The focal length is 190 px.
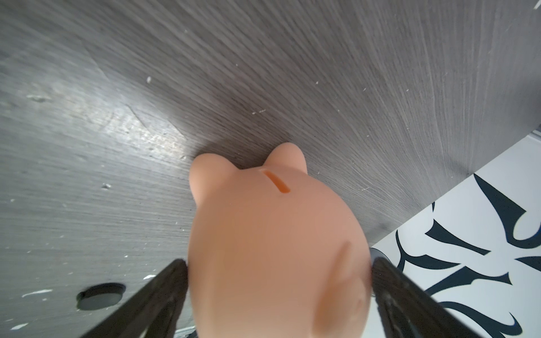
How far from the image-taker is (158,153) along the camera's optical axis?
0.112 meters

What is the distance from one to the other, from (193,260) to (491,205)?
0.669 meters

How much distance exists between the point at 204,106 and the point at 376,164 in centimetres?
20.1

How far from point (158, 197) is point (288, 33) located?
0.128 metres

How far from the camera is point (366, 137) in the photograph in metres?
0.182

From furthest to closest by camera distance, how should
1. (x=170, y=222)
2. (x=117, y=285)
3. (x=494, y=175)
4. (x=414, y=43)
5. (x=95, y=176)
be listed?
(x=494, y=175), (x=117, y=285), (x=170, y=222), (x=414, y=43), (x=95, y=176)

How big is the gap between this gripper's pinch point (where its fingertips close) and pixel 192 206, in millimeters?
89

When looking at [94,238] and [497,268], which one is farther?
[497,268]

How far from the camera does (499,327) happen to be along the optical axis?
39.7cm

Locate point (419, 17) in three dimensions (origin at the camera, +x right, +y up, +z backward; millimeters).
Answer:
(92, 87, -120)

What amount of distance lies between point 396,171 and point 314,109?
192mm

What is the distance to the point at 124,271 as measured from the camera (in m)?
0.174

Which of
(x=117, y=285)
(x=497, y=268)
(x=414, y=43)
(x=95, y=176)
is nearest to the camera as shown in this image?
(x=95, y=176)

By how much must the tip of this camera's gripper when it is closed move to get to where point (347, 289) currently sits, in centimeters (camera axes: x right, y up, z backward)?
(3.1, -0.2, 1.2)

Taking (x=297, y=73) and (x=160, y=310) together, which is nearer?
(x=160, y=310)

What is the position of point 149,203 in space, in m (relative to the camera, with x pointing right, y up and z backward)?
(-0.089, -0.027, -0.133)

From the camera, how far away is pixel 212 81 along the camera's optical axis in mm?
98

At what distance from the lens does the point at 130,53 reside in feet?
0.259

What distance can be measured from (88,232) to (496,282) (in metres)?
0.711

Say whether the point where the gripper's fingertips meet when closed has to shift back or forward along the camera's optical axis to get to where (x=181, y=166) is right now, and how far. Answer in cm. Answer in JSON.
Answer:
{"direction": "forward", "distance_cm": 2.8}

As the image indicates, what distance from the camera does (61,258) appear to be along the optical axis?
0.445 feet

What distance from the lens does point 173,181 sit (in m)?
0.129

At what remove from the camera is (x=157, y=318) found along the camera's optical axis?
8.0cm

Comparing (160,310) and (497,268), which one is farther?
(497,268)

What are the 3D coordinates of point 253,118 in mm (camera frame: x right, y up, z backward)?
(-14, 27, -121)

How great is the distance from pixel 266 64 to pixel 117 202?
0.124 m

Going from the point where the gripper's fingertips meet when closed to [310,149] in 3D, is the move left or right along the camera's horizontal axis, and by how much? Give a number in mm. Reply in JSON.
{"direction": "right", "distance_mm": 30}
